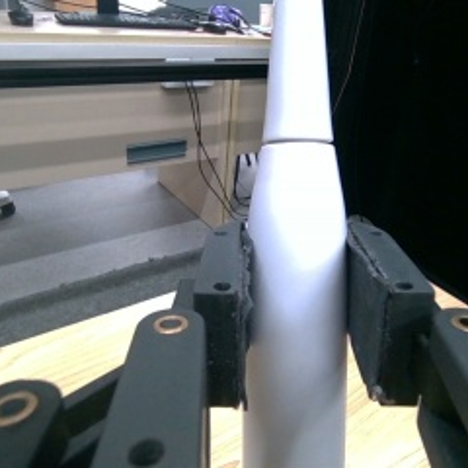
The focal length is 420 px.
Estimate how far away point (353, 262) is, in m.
0.094
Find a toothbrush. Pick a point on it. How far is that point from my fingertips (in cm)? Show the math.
Where the fingertips would meet: pixel (288, 258), depth: about 11.2 cm
Toothbrush: pixel (299, 293), depth: about 9.3 cm
Forward = object depth - fingertip depth = 9.3 - 11.2 = -1.9 cm
Right of the fingertips: about 0.1 cm
Down from the fingertips: about 0.7 cm
Distance = sqrt(forward^2 + right^2 + down^2) = sqrt((-1.9)^2 + 0.1^2 + 0.7^2) = 2.0 cm
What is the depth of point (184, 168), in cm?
187.9
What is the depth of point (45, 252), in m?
1.496
